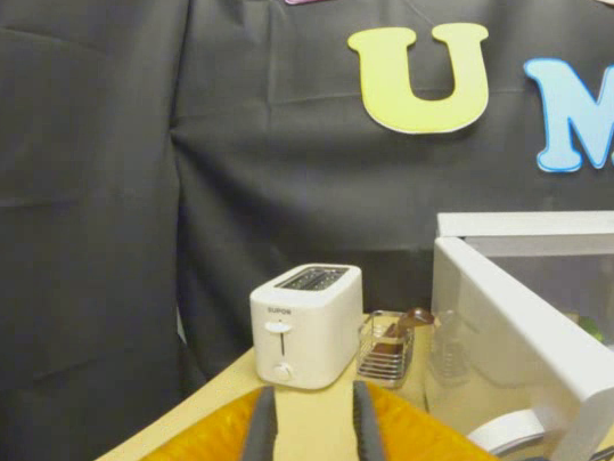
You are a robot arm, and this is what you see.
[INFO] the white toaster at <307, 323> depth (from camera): 51.0 cm
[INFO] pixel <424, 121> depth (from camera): 78.1 cm
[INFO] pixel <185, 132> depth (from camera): 92.7 cm
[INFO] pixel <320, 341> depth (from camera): 51.8 cm
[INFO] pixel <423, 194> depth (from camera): 81.0 cm
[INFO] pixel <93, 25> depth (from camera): 65.1 cm
